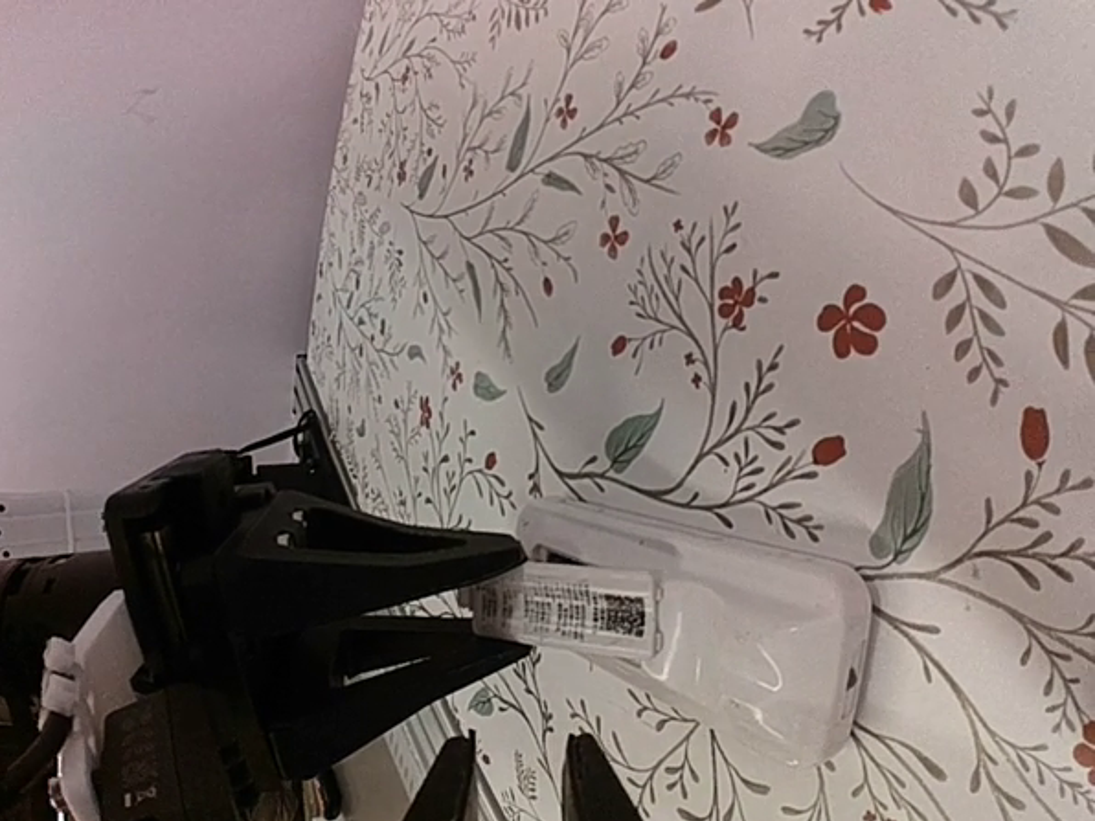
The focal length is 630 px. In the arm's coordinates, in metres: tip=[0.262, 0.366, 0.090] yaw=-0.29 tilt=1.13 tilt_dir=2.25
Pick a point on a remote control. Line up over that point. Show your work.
Remote control: pixel (728, 634)
Where the gripper would land: (517, 761)
Error right in the image ≈ -0.009 m, ignoring height (the point only appears right of the landing spot because of the viewpoint)
Error up in the image ≈ 0.011 m
Image right, in the arm's axes = (cos(yaw), sin(yaw)) = (cos(-0.29), sin(-0.29)) = (0.958, -0.286)
Image up, in the arm's axes = (-sin(yaw), cos(yaw)) = (0.286, 0.958)
Move = error right × image right + error up × image up = -0.009 × (0.958, -0.286) + 0.011 × (0.286, 0.958) = (-0.005, 0.013) m
Goal = tip + move = (0.262, 0.366) + (-0.005, 0.013) = (0.257, 0.379) m
Distance to move = √((-0.005)² + 0.013²) = 0.014 m
Already lined up (within 0.02 m)? 0.014 < 0.02, so yes
